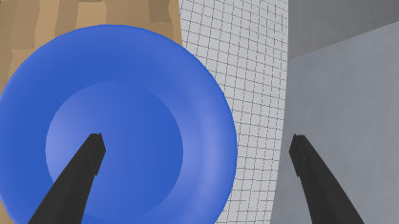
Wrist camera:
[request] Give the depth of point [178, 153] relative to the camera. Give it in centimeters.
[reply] 25.6 centimeters
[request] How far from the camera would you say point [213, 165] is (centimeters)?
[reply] 25.6 centimeters
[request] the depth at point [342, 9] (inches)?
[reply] 53.9 inches
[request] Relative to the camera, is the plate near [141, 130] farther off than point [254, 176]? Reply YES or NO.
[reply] NO
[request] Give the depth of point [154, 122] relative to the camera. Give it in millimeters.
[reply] 249 millimeters
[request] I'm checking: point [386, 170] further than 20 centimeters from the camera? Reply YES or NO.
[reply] YES
